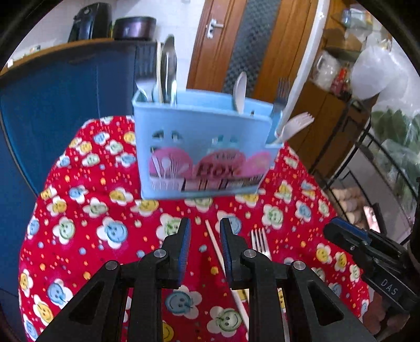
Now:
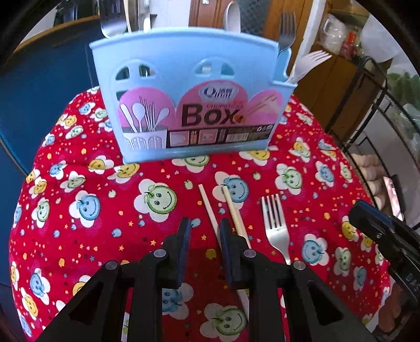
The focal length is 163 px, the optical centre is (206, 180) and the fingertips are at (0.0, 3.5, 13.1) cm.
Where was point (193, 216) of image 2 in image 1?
[201, 243]
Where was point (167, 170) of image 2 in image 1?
[181, 208]
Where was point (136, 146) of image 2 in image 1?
[157, 187]
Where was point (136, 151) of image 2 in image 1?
[157, 190]
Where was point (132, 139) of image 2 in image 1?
[156, 182]
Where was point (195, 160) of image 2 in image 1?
[202, 201]
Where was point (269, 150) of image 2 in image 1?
[258, 194]
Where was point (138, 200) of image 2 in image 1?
[159, 230]
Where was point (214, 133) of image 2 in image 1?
[218, 182]
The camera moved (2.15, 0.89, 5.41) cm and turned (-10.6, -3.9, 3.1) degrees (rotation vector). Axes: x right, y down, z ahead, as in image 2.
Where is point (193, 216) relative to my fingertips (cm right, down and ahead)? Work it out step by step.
In image 1: (201, 243)
Lens distortion: small
With the camera's turn undone = (201, 243) rotated by (10.6, 3.9, -3.1) degrees = (215, 210)
Shift in x = 215 − 193 = 22 px
Pixels from centre = 215 − 206 = 9 px
Depth = (focal length × move right − pixels from centre × move ahead) ÷ shift = (163 × 2.15 − 9 × 5.41) ÷ 22 = (350.45 − 48.69) ÷ 22 = 301.76 ÷ 22 = 13.7 cm
Right of the camera = (x − centre x) × depth ÷ focal length = (193 − 206) × 13.7 ÷ 163 = -1.1 cm
Down from the camera = (y − centre y) × depth ÷ focal length = (216 − 180) × 13.7 ÷ 163 = 3.0 cm
From the fingertips = (right, down, depth) − fingertips = (-1.1, 3.0, 13.7) − (0.0, 3.5, 13.1) = (-1.1, -0.5, 0.6) cm
Between the fingers? maybe
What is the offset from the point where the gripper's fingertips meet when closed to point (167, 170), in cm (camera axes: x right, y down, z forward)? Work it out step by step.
In image 1: (181, 208)
Lens distortion: small
With the camera's turn undone = (181, 208) rotated by (10.6, 3.9, -3.1) degrees = (193, 178)
Shift in x = 193 − 167 = 26 px
Pixels from centre = 193 − 206 = -13 px
Depth = (focal length × move right − pixels from centre × move ahead) ÷ shift = (163 × 2.15 − (-13) × 5.41) ÷ 26 = (350.45 − (-70.33)) ÷ 26 = 420.78 ÷ 26 = 16.2 cm
Right of the camera = (x − centre x) × depth ÷ focal length = (167 − 206) × 16.2 ÷ 163 = -3.9 cm
Down from the camera = (y − centre y) × depth ÷ focal length = (170 − 180) × 16.2 ÷ 163 = -1.0 cm
From the fingertips = (right, down, depth) − fingertips = (-3.9, -1.0, 16.2) − (0.0, 3.5, 13.1) = (-3.9, -4.5, 3.1) cm
Between the fingers? no
